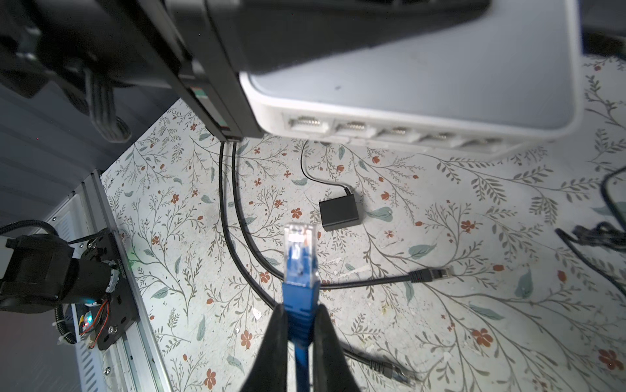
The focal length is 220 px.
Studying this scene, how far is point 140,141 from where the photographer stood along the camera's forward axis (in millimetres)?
540

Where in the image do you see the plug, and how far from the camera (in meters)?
(300,258), 0.081 meters

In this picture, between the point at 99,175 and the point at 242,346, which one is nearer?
the point at 242,346

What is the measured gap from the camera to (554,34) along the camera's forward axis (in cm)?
6.5

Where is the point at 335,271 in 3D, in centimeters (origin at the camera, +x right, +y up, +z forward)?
(4.4, -9.8, 28.5)

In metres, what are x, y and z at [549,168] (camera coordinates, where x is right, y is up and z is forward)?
(0.289, 0.025, 0.255)

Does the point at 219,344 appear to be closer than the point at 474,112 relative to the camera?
No

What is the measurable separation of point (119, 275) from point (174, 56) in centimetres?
46.7

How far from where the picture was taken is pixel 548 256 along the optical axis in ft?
0.741

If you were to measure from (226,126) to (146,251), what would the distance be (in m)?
0.414

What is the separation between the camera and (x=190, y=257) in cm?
36.3

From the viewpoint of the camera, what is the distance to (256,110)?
0.072 metres

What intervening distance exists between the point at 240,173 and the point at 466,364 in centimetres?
38.0

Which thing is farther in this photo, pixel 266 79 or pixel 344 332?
pixel 344 332

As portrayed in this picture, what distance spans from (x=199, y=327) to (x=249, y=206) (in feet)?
0.576

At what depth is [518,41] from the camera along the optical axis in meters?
0.065

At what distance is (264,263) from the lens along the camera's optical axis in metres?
0.315

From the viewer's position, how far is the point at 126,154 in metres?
0.541
